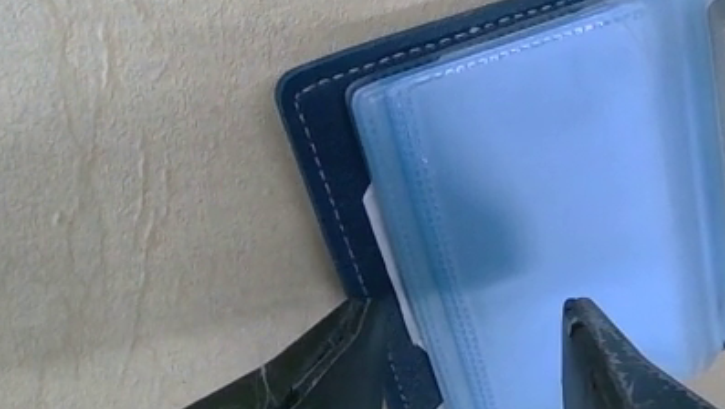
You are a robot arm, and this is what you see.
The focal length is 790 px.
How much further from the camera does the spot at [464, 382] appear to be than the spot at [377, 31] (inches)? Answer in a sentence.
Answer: The gap is 0.9 in.
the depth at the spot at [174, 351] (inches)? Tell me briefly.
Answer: Roughly 6.6 in.
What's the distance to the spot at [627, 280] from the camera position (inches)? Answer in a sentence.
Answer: The spot at [627, 280] sits about 6.6 in away.
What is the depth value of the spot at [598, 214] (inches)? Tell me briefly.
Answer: Roughly 6.3 in from the viewpoint.
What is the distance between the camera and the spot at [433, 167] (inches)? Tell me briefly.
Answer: 5.9 in or so.
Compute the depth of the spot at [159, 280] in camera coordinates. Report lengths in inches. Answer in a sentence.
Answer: I'd estimate 6.4 in.
